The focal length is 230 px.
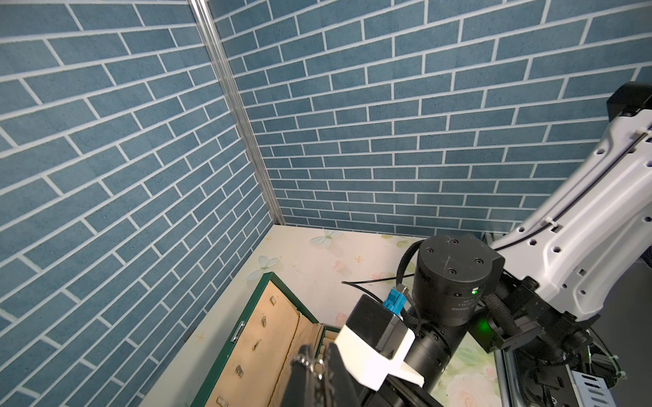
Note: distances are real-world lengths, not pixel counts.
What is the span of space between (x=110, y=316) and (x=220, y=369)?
325mm

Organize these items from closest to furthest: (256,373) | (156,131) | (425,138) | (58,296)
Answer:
1. (256,373)
2. (58,296)
3. (156,131)
4. (425,138)

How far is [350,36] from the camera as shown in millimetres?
517

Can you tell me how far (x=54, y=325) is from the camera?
39.7 cm

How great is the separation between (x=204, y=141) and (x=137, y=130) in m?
0.171

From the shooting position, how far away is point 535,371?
1.338 feet

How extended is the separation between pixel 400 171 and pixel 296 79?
37.9cm

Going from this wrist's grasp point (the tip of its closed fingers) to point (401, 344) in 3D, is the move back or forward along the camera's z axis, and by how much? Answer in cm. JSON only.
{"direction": "forward", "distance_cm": 5.7}

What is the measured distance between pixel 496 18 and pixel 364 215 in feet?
1.794

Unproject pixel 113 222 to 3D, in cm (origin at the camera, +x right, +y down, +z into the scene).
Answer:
(-42.1, 0.8, 46.9)

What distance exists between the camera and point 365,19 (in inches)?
19.31

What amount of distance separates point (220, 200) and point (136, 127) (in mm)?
271

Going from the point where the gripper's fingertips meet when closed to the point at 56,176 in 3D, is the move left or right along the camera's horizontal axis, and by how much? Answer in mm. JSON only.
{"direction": "left", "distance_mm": 447}

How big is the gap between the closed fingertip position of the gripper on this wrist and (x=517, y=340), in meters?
0.239

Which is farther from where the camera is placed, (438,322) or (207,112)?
(207,112)

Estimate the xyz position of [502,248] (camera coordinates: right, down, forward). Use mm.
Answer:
(212, 32, 263)

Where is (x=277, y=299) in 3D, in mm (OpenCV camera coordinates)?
(-78, 146, 436)

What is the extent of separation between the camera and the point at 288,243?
0.832 m

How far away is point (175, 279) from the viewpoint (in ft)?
1.975

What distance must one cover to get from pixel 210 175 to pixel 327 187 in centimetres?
37.3

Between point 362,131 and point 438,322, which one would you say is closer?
point 438,322

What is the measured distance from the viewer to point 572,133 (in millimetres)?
484

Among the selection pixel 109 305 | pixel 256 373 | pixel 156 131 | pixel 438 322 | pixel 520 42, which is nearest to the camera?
pixel 438 322

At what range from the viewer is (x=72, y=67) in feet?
1.302

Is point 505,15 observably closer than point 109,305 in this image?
Yes

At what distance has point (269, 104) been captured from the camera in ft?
2.272

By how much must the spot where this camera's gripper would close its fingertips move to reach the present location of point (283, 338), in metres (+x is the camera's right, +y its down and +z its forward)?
(-0.066, 0.162, 0.335)
